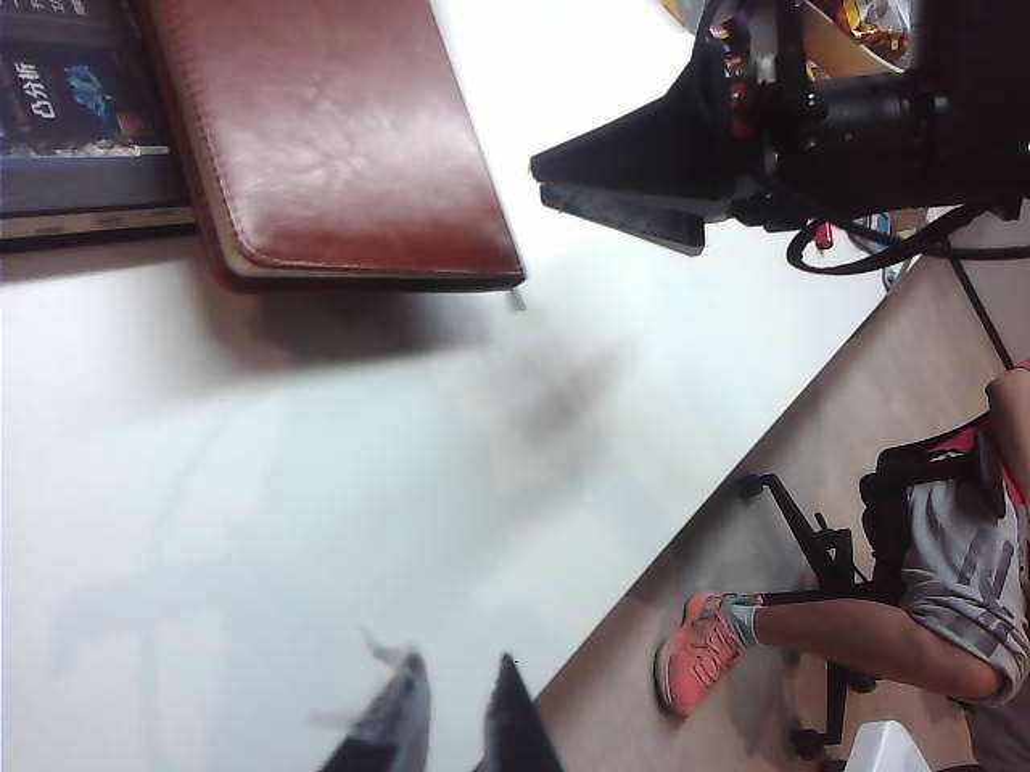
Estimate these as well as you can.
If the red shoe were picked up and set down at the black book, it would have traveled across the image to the left.
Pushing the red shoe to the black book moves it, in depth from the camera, closer
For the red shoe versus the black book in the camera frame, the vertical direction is down.
